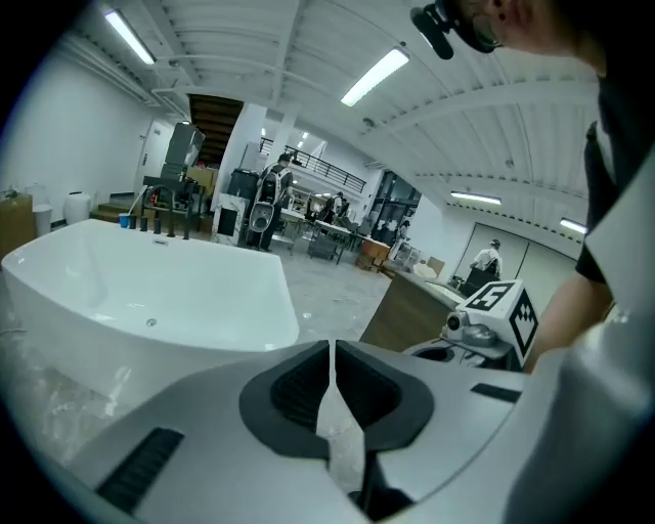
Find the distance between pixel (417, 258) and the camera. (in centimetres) 510.9 centimetres
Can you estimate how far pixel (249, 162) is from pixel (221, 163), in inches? 52.6 inches
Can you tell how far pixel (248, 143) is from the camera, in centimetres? 312.2 centimetres
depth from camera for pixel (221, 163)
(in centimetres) 225.6 centimetres
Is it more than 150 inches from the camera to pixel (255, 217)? No
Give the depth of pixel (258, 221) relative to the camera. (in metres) 2.198 metres
